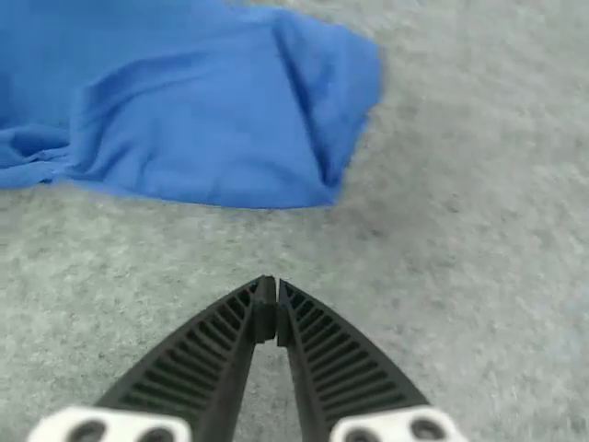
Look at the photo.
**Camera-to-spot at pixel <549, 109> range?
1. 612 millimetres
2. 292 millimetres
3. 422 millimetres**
2

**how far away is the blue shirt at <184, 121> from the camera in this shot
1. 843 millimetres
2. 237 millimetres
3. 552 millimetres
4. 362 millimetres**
2

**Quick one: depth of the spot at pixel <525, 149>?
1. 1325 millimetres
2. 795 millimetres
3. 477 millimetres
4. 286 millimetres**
4

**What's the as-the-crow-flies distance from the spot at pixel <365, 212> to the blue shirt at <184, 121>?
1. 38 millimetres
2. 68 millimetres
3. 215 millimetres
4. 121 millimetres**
4

